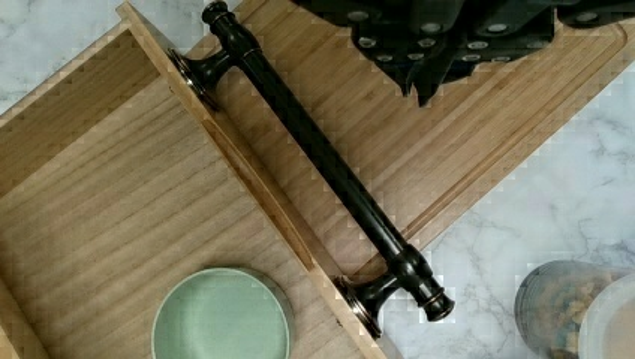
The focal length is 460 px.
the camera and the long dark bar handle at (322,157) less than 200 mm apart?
no
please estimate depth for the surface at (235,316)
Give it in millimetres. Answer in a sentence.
Looking through the camera, the surface at (235,316) is about 411 mm away.
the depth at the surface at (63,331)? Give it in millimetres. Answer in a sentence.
Seen from the camera, the surface at (63,331) lies at a depth of 427 mm.
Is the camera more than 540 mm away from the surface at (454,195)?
no
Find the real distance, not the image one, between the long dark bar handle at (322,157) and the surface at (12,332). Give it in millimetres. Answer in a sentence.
The distance from the long dark bar handle at (322,157) to the surface at (12,332) is 302 mm.
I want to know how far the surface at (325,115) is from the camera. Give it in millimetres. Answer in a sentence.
From the viewpoint of this photo, the surface at (325,115) is 443 mm away.
